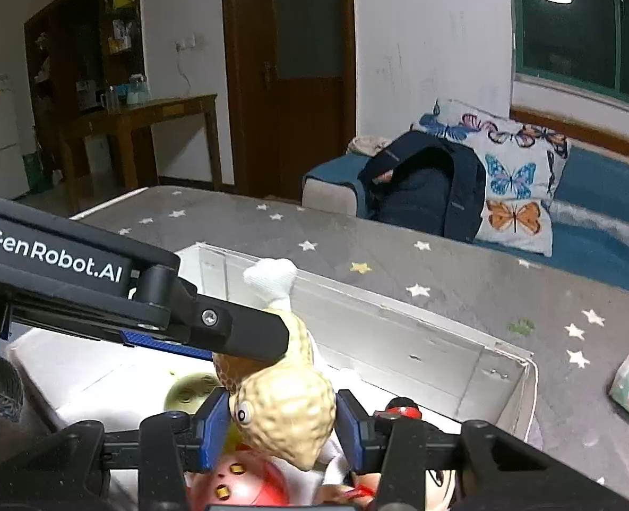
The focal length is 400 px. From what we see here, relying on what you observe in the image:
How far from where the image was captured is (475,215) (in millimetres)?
1171

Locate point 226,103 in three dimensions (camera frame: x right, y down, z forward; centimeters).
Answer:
(-52.8, -96.8, 231.5)

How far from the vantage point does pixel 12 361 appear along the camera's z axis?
0.621ft

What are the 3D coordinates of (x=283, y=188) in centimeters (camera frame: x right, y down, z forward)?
(-19.7, -43.5, 252.5)

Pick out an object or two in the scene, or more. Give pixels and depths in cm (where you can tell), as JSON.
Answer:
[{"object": "box", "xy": [440, 328], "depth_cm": 22.9}, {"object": "peanut toy", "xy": [281, 417], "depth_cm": 11.9}, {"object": "small doll", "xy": [404, 407]}, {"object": "green ball", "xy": [191, 391], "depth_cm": 19.9}, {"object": "red round toy", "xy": [238, 481], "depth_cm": 14.8}]

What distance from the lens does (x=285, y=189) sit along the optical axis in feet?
8.272

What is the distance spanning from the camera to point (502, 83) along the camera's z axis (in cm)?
156.1

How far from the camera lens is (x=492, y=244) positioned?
4.182 feet

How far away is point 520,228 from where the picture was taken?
127.2cm

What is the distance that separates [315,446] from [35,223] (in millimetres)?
109

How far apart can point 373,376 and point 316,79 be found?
2171 mm

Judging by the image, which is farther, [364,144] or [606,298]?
[364,144]

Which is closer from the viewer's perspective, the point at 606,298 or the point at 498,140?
the point at 606,298

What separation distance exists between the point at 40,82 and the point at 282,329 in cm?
475.9

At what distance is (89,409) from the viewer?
23.7 centimetres

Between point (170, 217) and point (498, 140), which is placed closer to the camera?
point (170, 217)

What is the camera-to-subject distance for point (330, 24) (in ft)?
6.504

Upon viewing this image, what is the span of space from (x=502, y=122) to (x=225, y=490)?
5.460 ft
